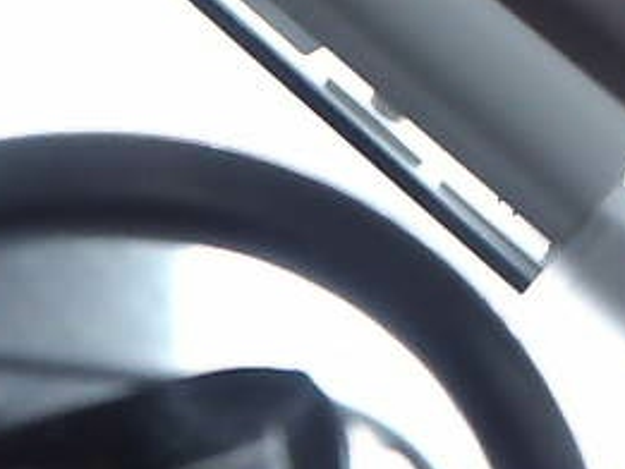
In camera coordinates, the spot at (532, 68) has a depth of fifty-one centimetres.
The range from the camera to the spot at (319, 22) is fifty-two centimetres.
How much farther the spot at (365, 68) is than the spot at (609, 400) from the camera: seven centimetres.
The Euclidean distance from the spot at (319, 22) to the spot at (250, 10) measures four centimetres.
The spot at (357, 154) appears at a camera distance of forty-eight centimetres.
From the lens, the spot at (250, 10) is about fifty-one centimetres away.
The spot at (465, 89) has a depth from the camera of fifty-three centimetres.
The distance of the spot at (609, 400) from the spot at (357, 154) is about fifteen centimetres.
